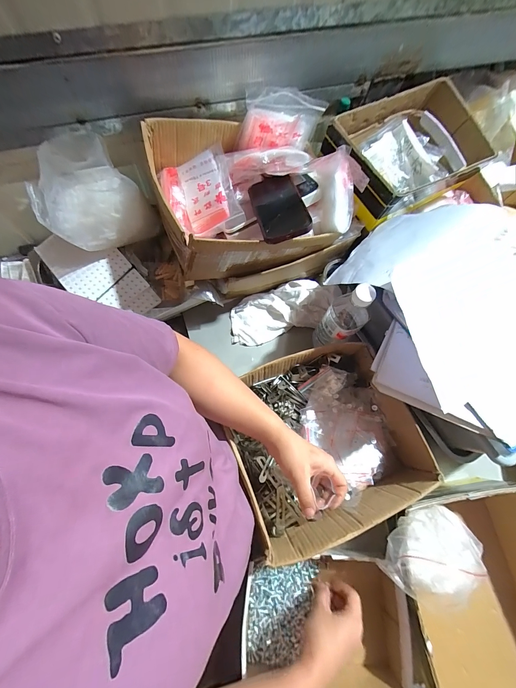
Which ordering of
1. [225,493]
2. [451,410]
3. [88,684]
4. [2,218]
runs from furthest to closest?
[2,218] → [451,410] → [225,493] → [88,684]

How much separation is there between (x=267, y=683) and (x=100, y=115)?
2.756 ft

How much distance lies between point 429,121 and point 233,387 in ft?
2.280

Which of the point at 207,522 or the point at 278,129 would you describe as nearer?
the point at 207,522

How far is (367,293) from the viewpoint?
416mm

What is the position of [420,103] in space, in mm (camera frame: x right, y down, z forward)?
(347, -513, 586)

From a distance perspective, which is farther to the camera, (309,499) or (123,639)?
(309,499)

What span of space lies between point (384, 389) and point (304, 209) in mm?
360

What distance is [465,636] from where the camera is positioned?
458mm

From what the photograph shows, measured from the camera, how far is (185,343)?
0.401m

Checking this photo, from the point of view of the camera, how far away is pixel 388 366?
451 millimetres

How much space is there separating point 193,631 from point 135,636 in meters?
0.052

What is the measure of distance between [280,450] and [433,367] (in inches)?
11.09

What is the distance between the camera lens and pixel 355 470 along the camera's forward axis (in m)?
0.486

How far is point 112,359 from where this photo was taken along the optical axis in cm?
23.7

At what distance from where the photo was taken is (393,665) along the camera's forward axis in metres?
0.407

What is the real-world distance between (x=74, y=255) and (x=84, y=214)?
122 mm

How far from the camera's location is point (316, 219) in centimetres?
51.4

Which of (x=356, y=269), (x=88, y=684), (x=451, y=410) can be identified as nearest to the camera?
(x=88, y=684)

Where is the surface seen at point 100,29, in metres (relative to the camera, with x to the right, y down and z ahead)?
(-0.202, -0.402, 0.351)

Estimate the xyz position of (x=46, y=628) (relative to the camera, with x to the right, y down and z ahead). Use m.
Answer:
(-0.113, 0.152, 0.147)

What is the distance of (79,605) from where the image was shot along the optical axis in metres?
0.162

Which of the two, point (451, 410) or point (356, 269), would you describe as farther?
point (356, 269)
